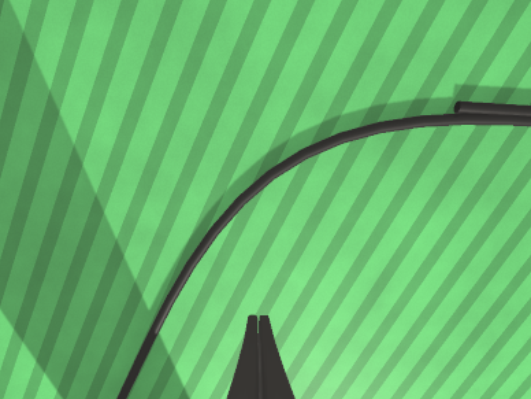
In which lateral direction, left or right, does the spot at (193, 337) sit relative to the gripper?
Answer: Left.
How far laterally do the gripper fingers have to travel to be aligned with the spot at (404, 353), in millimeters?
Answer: Right by 105 millimeters.
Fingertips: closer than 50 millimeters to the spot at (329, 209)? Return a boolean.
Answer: False
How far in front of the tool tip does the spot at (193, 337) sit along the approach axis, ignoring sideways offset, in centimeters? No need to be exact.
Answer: 7 centimeters.
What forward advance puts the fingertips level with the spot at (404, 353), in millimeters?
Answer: 77 millimeters.
